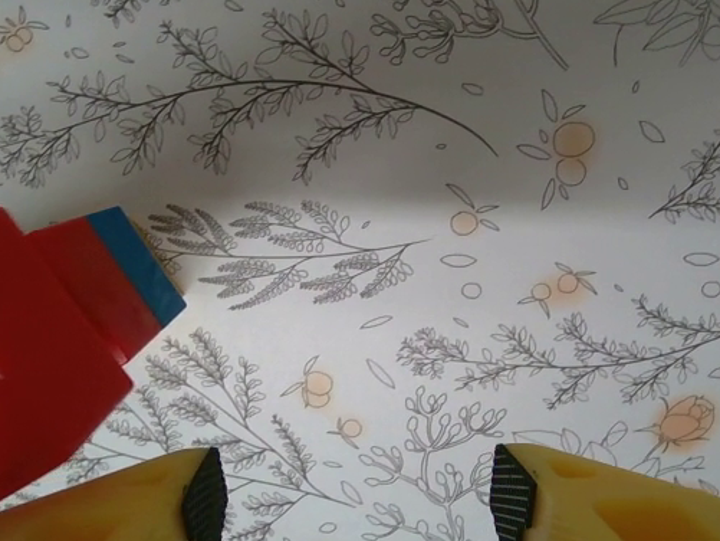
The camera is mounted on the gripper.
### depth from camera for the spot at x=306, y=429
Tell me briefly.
I'd say 20 centimeters.

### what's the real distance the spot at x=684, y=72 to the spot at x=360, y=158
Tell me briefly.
Roughly 10 centimeters.

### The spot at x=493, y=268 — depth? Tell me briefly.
Around 19 centimeters.

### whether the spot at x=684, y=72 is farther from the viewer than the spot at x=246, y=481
no

